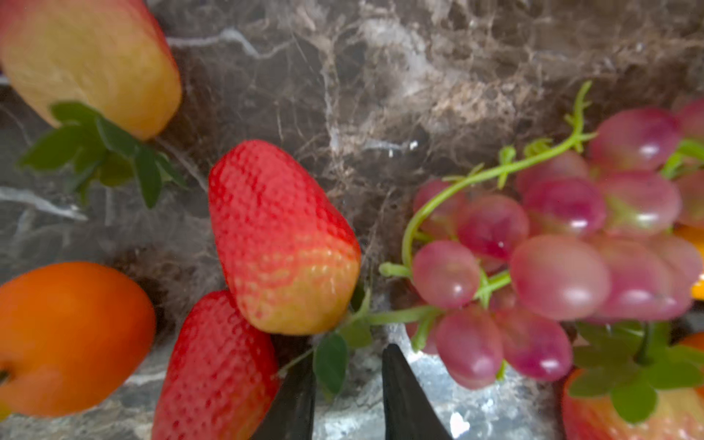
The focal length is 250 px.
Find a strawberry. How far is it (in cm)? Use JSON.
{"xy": [289, 254], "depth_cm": 6.5}
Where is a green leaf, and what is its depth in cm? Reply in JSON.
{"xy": [145, 161], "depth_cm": 7.0}
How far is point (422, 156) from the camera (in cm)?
9.5
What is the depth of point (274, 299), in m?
0.064
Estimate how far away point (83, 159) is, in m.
0.063
